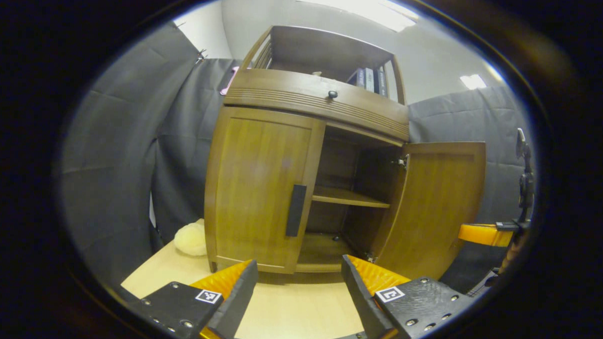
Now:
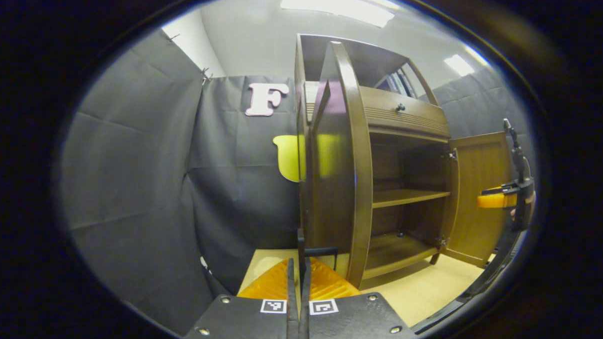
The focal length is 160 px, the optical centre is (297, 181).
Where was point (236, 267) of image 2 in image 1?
hidden
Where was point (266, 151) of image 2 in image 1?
hidden
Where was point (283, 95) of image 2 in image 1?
hidden
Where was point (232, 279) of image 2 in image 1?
hidden
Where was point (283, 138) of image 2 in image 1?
hidden
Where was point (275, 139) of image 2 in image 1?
hidden
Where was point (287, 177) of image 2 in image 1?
hidden
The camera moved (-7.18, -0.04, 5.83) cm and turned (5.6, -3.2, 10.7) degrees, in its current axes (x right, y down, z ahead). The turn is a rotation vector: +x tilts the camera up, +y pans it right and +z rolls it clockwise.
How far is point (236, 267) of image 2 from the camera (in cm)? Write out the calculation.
In image 1: hidden, so can't triangulate
Depth by eye ~ 83.2 cm
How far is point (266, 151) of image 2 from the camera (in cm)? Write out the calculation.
In image 1: hidden, so can't triangulate
Depth by eye ~ 89.6 cm
